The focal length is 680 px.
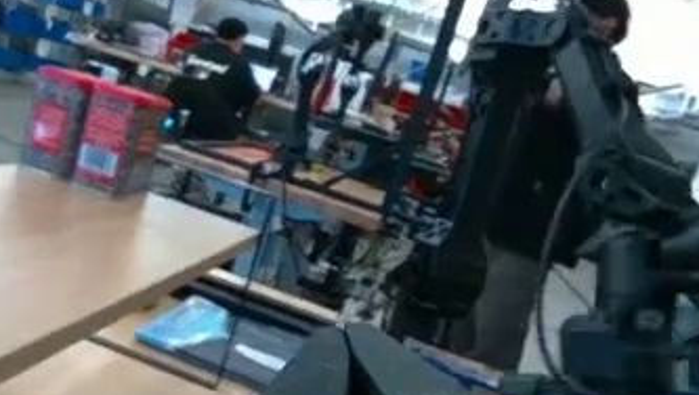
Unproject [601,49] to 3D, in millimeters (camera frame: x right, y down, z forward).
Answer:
(226, -133, 652)

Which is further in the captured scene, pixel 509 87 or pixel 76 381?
pixel 509 87

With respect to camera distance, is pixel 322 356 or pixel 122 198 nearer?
pixel 322 356

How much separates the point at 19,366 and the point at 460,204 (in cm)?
57.0

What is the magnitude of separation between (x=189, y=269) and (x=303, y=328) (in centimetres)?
39.4

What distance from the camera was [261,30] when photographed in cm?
444.0

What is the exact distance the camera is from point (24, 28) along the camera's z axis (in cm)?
422.3

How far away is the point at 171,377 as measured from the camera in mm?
576

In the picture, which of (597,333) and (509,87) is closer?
(597,333)

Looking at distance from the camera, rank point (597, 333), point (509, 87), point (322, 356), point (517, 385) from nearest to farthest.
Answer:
point (322, 356)
point (597, 333)
point (517, 385)
point (509, 87)

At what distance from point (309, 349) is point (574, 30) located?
2.087 feet

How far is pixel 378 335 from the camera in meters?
0.10

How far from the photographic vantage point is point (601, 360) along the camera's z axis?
1.660ft

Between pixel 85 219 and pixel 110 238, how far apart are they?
31mm

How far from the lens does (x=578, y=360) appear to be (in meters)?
0.52

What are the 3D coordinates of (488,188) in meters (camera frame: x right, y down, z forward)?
(0.146, -0.009, 0.751)

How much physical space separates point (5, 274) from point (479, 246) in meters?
0.55

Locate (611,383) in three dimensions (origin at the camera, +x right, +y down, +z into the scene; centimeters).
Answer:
(18.7, 13.4, 50.4)

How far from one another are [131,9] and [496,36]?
13.602 ft

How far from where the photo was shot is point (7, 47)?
4196 mm

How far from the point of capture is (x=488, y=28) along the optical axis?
742mm

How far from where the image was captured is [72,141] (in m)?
0.51

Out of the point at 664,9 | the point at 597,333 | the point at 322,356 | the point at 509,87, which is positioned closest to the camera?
the point at 322,356
